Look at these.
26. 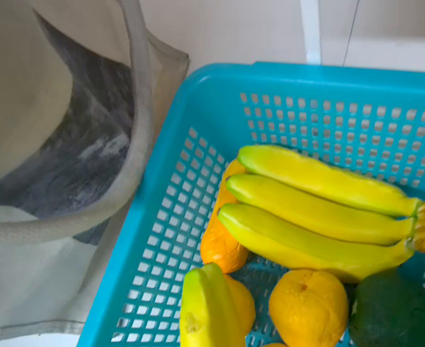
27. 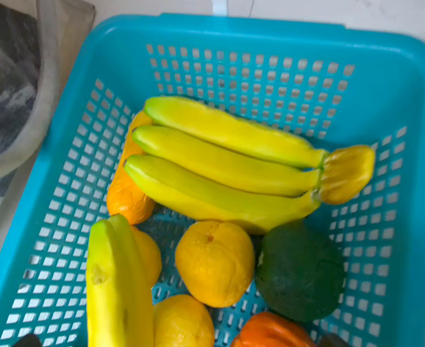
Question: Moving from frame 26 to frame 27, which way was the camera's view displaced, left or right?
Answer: right

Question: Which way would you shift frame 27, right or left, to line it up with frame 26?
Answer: right

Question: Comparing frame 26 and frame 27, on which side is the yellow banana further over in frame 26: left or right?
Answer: right

